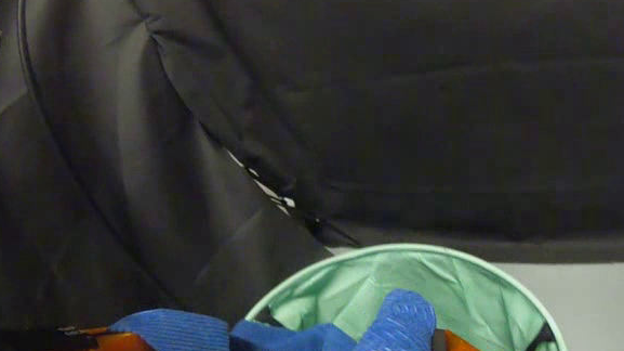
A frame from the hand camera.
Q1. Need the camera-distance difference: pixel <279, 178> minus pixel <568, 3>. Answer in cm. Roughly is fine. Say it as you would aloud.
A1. sixty-seven centimetres

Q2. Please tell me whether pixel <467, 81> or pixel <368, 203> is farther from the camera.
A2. pixel <368, 203>

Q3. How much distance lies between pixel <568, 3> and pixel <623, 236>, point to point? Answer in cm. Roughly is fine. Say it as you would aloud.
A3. seventy-four centimetres

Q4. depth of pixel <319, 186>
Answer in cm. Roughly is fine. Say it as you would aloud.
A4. one hundred six centimetres

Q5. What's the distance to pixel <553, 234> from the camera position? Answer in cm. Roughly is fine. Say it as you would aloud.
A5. seventy-eight centimetres

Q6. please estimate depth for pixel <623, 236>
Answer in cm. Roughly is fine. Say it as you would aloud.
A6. sixty-five centimetres

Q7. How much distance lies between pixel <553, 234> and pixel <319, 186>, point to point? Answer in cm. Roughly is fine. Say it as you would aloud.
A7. seventy-two centimetres

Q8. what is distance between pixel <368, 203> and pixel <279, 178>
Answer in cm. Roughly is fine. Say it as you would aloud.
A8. thirty centimetres

